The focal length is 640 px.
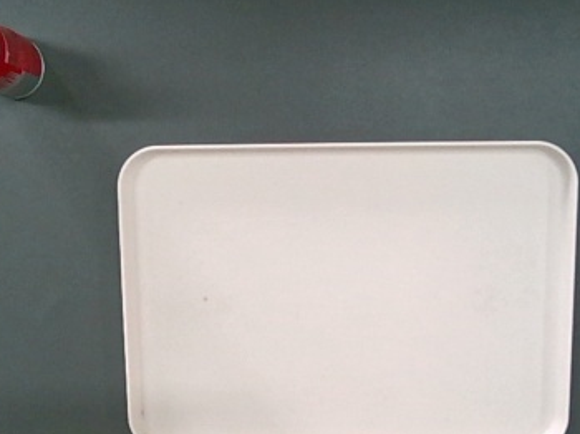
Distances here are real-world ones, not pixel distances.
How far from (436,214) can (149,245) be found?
24.2 cm

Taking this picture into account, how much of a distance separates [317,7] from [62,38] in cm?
21.3

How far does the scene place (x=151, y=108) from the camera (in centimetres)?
54.8

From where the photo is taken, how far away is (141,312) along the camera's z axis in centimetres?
54.4

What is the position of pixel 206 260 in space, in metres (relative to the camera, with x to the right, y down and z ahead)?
(-0.071, 0.038, 0.541)

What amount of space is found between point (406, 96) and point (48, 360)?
0.379 metres

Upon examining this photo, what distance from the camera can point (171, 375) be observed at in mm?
542

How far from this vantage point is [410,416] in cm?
53.4

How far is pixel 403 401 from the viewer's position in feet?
1.754

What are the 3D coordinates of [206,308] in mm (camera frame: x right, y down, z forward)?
(-71, 79, 541)

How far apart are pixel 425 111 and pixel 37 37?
1.075 ft

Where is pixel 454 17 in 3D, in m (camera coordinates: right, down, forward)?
(0.134, -0.161, 0.535)

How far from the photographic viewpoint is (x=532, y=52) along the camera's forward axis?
1.747ft

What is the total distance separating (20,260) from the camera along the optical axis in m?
0.551

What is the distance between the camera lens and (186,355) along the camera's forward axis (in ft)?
1.777

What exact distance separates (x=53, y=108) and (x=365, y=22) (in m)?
0.269

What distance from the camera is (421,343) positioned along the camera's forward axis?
53.4 cm

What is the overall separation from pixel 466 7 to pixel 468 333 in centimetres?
26.9
